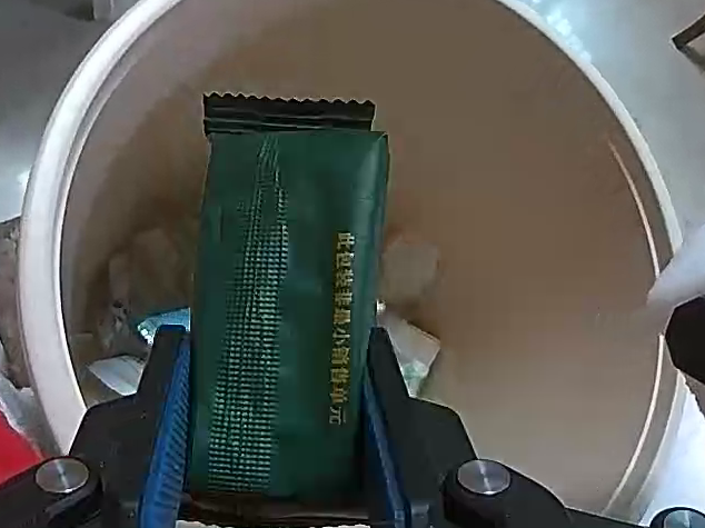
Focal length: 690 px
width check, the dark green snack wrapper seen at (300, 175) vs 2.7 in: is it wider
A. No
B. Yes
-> A. No
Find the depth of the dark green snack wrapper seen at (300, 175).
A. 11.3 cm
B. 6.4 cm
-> A. 11.3 cm
